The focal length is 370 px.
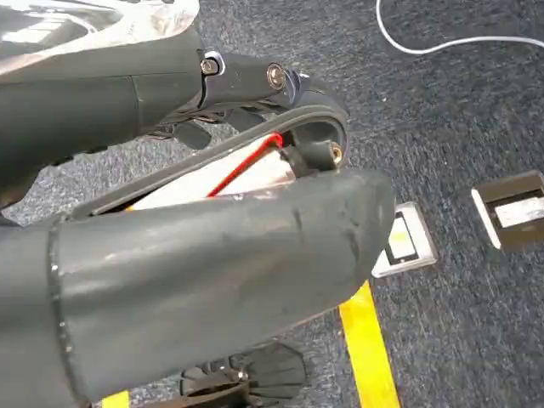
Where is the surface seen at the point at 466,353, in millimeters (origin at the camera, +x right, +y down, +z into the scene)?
(308, 238, 588)

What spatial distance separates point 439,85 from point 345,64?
19.2cm

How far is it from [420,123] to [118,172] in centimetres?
66.2

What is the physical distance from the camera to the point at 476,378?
576mm

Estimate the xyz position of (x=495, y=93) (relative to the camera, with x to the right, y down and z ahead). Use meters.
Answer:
(0.421, -0.207, 0.702)

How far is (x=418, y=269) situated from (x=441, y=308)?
0.072m

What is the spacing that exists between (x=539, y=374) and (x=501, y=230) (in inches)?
8.80

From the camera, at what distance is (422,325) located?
24.02 inches

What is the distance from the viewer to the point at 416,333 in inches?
23.94

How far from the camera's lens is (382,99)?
743mm

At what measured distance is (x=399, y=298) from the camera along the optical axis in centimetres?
62.8

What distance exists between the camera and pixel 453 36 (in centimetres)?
75.4

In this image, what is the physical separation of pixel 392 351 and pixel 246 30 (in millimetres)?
752

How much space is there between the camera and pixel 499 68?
2.347 feet

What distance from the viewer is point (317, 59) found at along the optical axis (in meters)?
0.800

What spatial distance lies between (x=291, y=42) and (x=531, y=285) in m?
0.662

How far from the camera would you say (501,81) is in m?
0.707

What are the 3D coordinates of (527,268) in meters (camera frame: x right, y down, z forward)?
(0.415, 0.105, 0.608)
